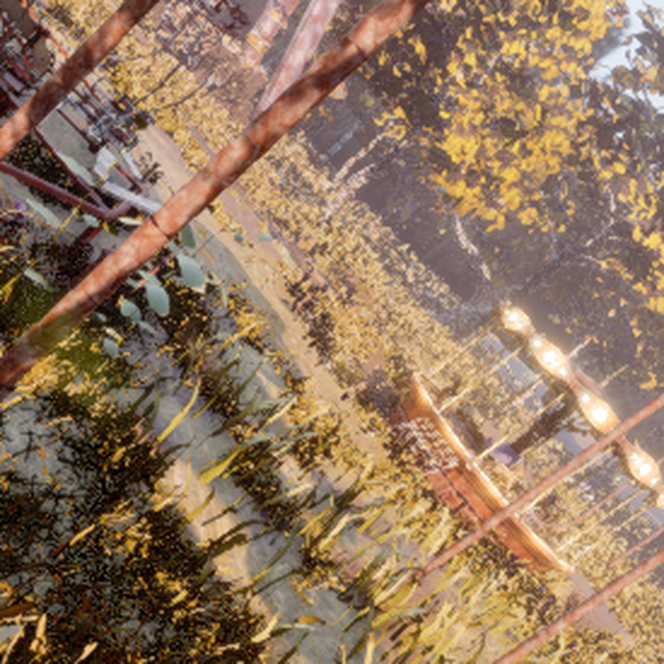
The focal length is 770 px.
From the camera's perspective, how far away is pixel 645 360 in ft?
236

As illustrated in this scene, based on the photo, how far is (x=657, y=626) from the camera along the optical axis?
3248cm

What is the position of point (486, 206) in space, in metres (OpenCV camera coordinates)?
(8.43, -6.88, 44.05)

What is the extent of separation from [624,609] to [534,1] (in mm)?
28443

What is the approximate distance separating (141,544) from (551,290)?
73676 millimetres

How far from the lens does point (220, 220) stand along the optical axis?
899 inches

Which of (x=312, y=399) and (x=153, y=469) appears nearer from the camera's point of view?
(x=153, y=469)

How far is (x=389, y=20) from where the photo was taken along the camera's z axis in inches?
149

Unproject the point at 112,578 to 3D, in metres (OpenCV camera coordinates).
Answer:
(-2.06, 2.30, 6.96)

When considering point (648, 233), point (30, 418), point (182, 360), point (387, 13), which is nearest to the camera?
point (387, 13)

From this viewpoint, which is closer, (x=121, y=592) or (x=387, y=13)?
(x=387, y=13)

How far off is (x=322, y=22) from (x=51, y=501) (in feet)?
149

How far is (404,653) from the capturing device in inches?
418

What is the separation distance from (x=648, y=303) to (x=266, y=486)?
4708cm

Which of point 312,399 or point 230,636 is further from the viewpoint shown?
point 312,399

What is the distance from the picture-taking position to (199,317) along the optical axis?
43.0ft

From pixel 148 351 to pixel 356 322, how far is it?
61.0 ft

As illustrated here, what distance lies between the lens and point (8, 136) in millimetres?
5450

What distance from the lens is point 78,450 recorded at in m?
7.71

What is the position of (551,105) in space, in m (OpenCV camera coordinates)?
(11.82, -12.29, 43.68)

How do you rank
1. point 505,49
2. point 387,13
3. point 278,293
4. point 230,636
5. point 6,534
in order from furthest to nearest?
point 505,49, point 278,293, point 230,636, point 6,534, point 387,13

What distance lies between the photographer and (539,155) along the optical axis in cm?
3960

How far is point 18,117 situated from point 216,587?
4893 mm
